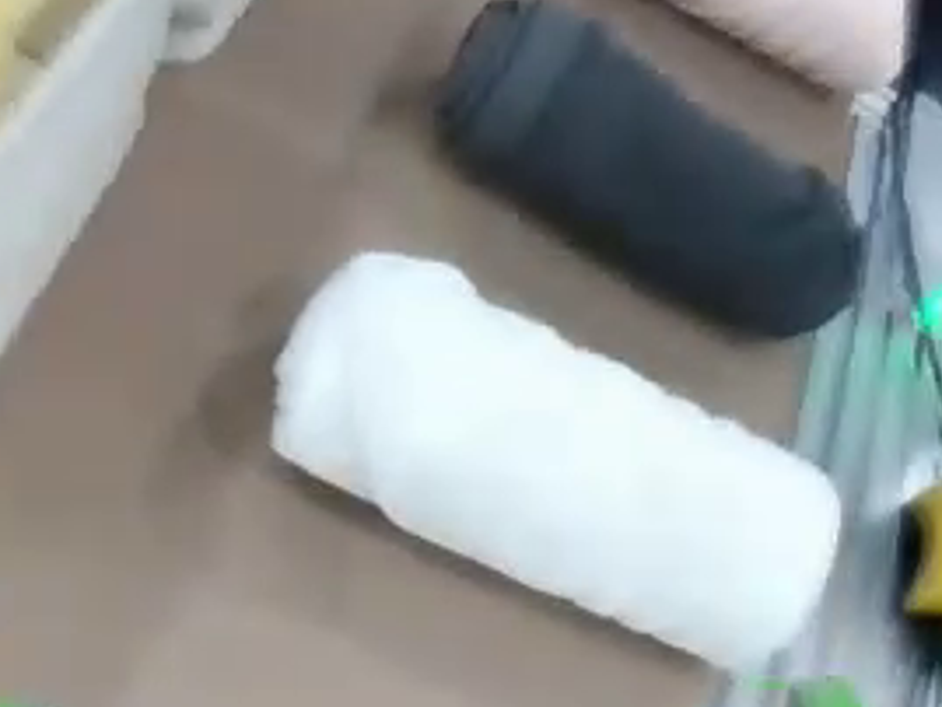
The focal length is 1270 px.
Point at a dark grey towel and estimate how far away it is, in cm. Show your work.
Location: (558, 117)
Edge pixels: (460, 49), (842, 303)
Apparent size = √((842 - 460)² + (303 - 49)²) = 459 px
True size ≈ 20.2 cm
Depth = focal length × true size / apparent size = 1270 × 20.2 / 459 = 55.9 cm
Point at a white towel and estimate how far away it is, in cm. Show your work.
Location: (495, 439)
Edge pixels: (295, 326), (812, 607)
Apparent size = √((812 - 295)² + (607 - 326)²) = 588 px
True size ≈ 21.2 cm
Depth = focal length × true size / apparent size = 1270 × 21.2 / 588 = 45.8 cm
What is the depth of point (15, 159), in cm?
33.7
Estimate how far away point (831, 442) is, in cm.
78.3
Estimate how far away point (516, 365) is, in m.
0.43
